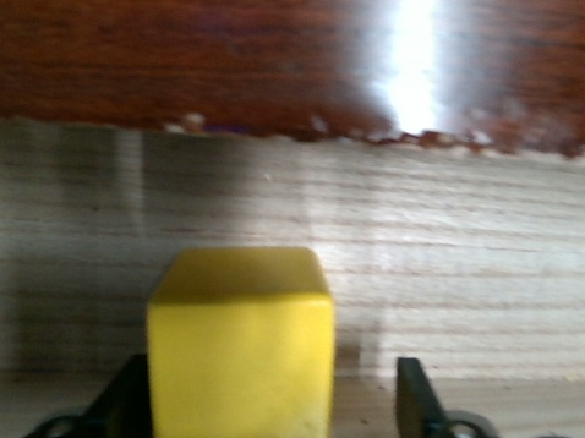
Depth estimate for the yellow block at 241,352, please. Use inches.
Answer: Its depth is about 5.0 in.
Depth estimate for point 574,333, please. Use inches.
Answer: Its depth is about 7.4 in.
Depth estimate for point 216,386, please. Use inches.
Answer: Its depth is about 5.0 in.
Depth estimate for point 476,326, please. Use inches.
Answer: Its depth is about 7.3 in.
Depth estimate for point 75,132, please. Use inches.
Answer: Its depth is about 6.4 in.
